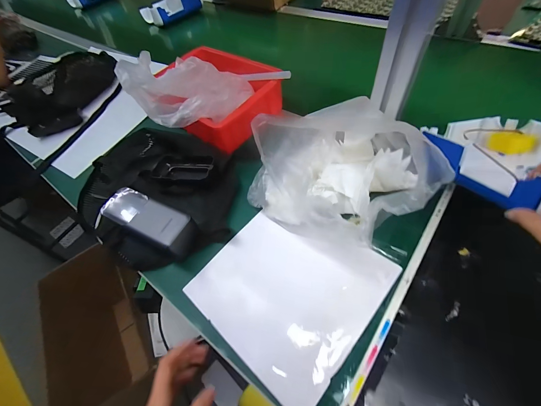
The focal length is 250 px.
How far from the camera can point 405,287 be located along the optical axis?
290mm

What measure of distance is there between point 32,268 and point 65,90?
1.075 m

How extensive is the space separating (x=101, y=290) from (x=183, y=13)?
35.37 inches

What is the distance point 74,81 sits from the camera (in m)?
0.628

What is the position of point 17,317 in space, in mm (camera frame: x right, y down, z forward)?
(-1193, 540, 1163)

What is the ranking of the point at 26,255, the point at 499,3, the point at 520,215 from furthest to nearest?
1. the point at 26,255
2. the point at 499,3
3. the point at 520,215

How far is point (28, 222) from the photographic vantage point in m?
1.307

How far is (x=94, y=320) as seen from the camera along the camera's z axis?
0.693m

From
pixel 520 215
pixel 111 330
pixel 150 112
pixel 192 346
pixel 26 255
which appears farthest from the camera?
pixel 26 255

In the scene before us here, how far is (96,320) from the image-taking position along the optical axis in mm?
697

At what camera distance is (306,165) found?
33.9cm

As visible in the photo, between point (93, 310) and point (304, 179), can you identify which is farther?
point (93, 310)

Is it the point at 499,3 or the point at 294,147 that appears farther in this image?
the point at 499,3

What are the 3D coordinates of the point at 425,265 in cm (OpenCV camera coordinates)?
(18.9, 7.6, 30.1)

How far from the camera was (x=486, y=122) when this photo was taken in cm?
35.9

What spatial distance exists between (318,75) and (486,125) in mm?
914

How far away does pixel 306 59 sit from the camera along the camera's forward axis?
109.8 cm

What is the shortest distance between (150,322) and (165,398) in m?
0.485

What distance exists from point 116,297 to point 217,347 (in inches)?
24.14

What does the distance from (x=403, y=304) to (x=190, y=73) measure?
1.382 ft

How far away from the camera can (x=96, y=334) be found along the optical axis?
2.322ft

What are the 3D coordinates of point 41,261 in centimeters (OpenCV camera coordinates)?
(-112.9, 28.8, 121.6)

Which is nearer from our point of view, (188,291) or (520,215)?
(520,215)
